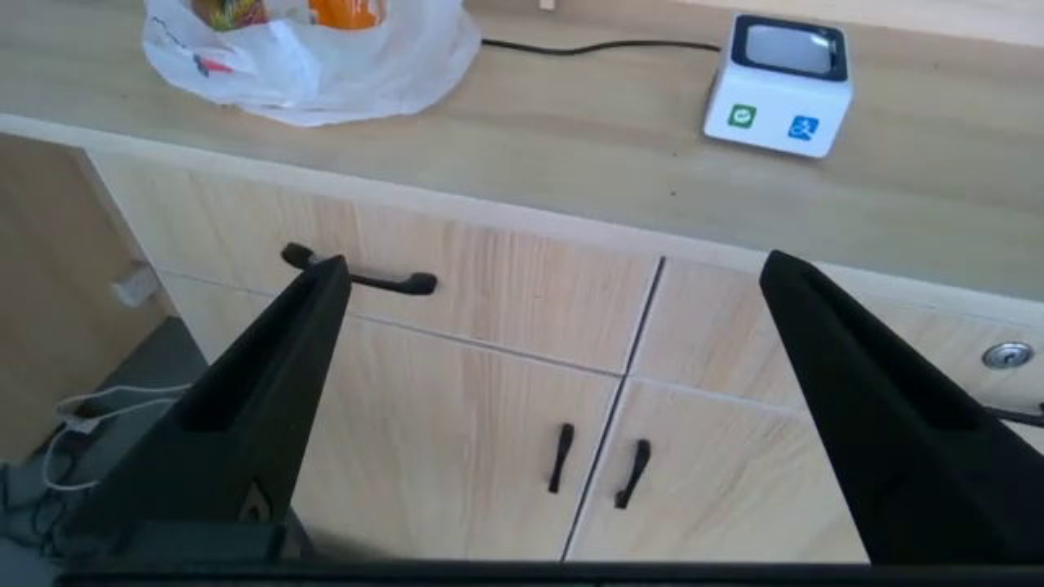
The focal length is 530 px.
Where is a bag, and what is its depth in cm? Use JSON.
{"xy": [305, 74], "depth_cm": 32.5}
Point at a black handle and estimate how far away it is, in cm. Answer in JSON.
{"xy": [643, 454], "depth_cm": 52.4}
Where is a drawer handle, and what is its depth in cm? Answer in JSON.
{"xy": [299, 255], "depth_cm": 42.9}
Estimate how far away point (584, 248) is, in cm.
36.3
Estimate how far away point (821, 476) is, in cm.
50.9
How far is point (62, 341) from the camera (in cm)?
121.6
